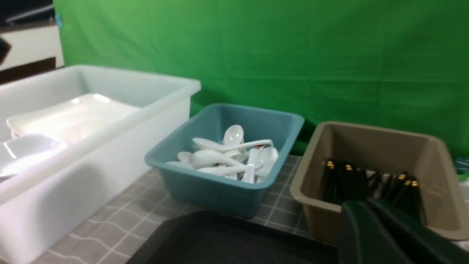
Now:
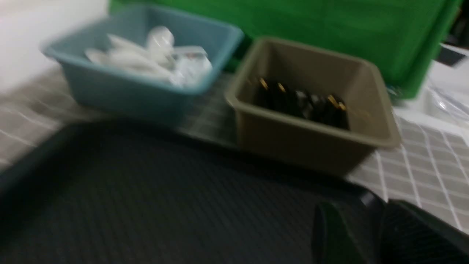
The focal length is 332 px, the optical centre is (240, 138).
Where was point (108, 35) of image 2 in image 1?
[193, 139]
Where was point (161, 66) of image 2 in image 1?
[237, 161]
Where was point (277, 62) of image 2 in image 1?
[341, 144]
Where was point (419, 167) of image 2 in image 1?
out of view
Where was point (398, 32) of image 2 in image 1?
[460, 107]
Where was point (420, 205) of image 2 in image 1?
out of view
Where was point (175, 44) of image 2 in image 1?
[246, 137]
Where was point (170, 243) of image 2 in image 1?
out of view
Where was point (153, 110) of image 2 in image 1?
[231, 202]
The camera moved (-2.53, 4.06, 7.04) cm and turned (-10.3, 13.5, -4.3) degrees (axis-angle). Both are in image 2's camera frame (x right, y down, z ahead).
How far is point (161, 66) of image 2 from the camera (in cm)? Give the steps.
Same point in image 1: (237, 161)
Lens distortion: small
Without the rotation = (237, 161) rotated by (10.3, -13.5, 4.3) degrees = (157, 97)
Parallax in y = 97 - 66 = 31 px
Pixels from centre = 97 - 138 = -41 px
Depth = (focal length * move down - pixels from centre * move ahead) / parallax = (332 * 4.06 - (-41) * 7.04) / 31 = (1347.92 - (-288.64)) / 31 = 1636.56 / 31 = 52.8 cm
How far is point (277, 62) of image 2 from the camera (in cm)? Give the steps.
Same point in image 1: (341, 144)
Lens distortion: small
Without the rotation = (341, 144) rotated by (10.3, -13.5, 4.3) degrees = (262, 89)
Parallax in y = 89 - 62 = 27 px
Pixels from centre = 89 - 138 = -49 px
Depth = (focal length * move down - pixels from centre * move ahead) / parallax = (332 * 4.06 - (-49) * 7.04) / 27 = (1347.92 - (-344.96)) / 27 = 1692.88 / 27 = 62.7 cm
